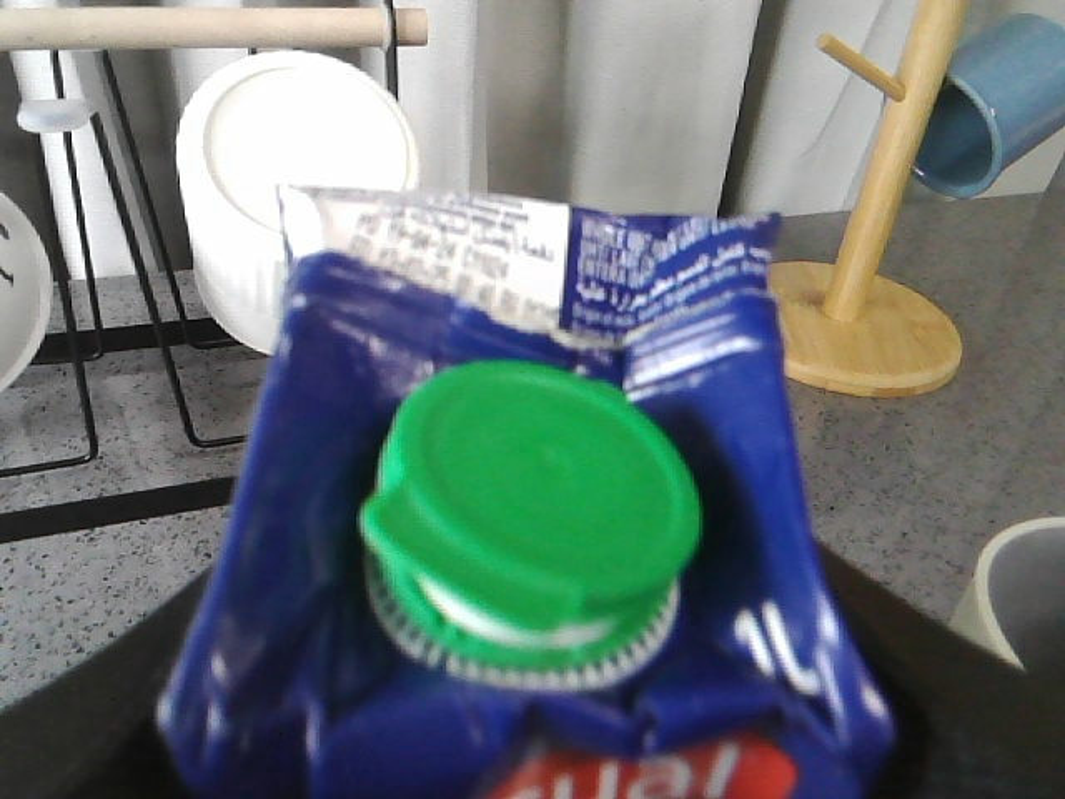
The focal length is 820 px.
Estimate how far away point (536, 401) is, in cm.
8.2
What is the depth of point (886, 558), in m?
0.333
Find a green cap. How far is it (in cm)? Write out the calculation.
Location: (530, 516)
Edge pixels: (379, 465), (679, 571)
Span in the image = √((679 - 379)² + (571 - 465)²) = 318 px
Physical span ≈ 2.8 cm
Distance = focal length · physical span / span in the image = 820 · 2.8 / 318 = 7.2 cm
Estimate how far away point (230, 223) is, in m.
0.250
